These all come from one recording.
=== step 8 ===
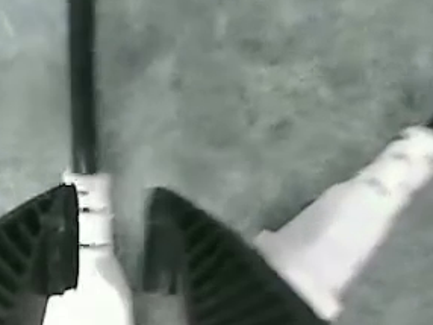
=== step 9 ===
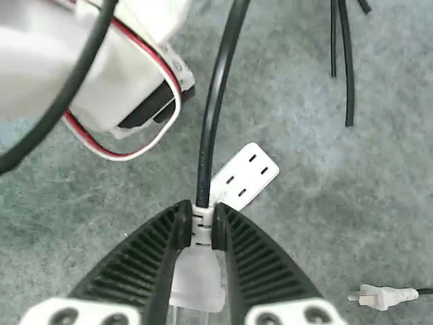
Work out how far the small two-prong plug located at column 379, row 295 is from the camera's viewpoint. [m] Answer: roughly 0.216 meters
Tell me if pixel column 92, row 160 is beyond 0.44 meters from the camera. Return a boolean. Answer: false
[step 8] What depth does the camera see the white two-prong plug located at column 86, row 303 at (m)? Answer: roughly 0.142 meters
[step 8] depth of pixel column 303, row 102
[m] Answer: roughly 0.135 meters
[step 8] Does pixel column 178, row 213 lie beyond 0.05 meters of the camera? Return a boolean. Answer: true
